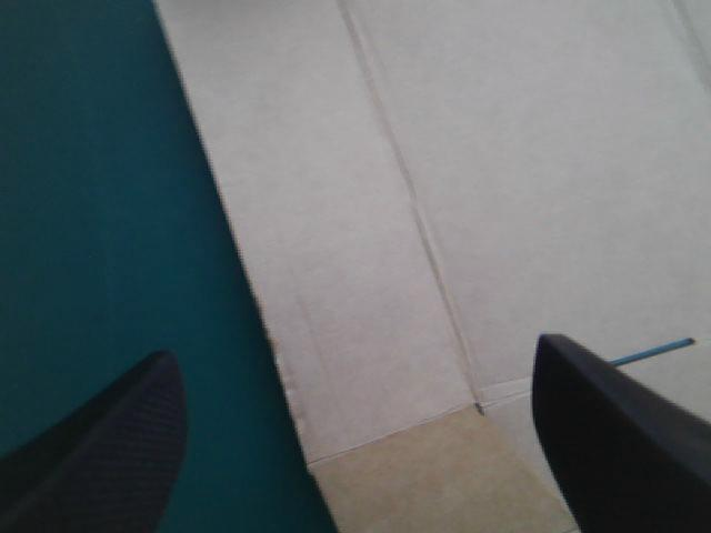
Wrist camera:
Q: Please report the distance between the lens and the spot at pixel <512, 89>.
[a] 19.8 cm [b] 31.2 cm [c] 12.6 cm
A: [b] 31.2 cm
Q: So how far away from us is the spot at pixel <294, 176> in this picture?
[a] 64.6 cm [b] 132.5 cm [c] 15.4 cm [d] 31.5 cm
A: [d] 31.5 cm
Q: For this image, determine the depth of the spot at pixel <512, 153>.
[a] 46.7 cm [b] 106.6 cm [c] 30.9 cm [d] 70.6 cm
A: [c] 30.9 cm
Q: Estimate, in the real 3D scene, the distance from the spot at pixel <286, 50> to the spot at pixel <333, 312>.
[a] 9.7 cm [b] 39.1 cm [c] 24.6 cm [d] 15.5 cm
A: [d] 15.5 cm
